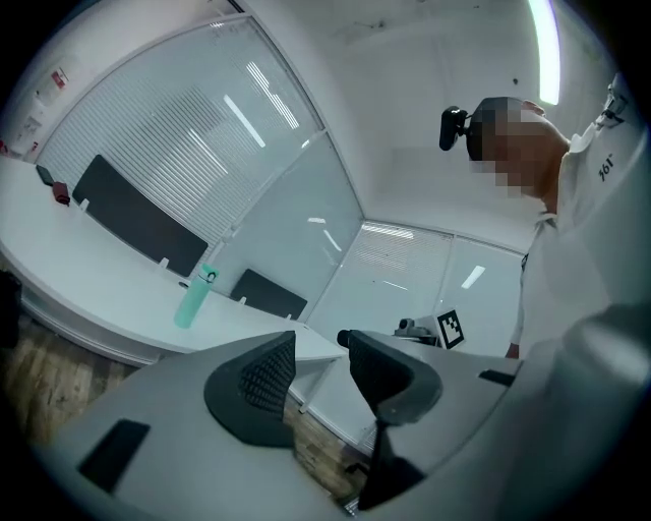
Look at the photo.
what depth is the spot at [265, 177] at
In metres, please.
Somewhere near 0.958 m.
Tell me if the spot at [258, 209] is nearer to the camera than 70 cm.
no
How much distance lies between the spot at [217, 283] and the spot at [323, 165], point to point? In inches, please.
~52.3 in
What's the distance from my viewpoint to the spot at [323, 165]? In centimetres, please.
Roughly 132.3 cm.
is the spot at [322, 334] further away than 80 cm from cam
yes
